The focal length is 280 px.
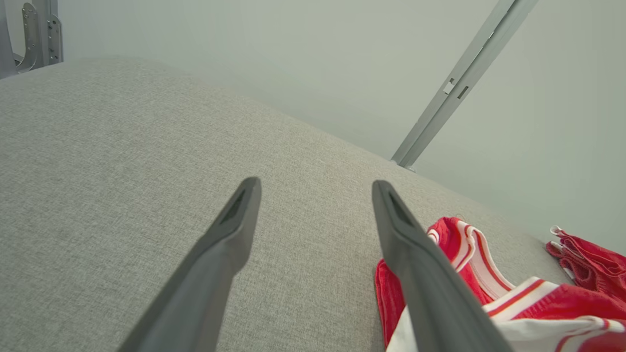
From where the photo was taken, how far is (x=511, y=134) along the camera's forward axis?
2.278 ft

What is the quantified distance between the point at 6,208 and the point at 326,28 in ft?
1.958

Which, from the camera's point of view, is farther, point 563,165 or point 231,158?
point 563,165

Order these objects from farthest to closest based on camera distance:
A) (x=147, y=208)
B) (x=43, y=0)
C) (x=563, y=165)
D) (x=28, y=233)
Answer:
(x=563, y=165) → (x=43, y=0) → (x=147, y=208) → (x=28, y=233)

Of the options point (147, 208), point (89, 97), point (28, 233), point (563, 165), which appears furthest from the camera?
point (563, 165)

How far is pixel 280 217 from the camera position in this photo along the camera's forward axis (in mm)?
256

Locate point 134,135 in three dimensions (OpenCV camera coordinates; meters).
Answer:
(-0.171, -0.039, 0.262)

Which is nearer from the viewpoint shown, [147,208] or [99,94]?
[147,208]

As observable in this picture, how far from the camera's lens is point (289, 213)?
0.265 metres

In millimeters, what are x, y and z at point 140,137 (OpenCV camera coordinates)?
(-166, -37, 264)

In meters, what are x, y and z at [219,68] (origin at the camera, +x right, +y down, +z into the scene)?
(-0.223, -0.257, 0.661)

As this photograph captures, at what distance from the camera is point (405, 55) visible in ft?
2.037

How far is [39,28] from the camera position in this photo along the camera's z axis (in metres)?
0.583

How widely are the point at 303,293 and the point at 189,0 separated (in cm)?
64.7

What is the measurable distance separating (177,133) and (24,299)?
0.614 feet

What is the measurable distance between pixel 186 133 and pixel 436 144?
2.070 feet

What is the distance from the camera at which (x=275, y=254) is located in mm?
225

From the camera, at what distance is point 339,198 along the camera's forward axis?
1.027 feet

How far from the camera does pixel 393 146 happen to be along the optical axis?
2.444 feet

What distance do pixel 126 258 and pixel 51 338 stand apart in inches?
2.13

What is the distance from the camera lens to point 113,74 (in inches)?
13.03

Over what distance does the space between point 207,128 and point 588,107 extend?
2.752 feet
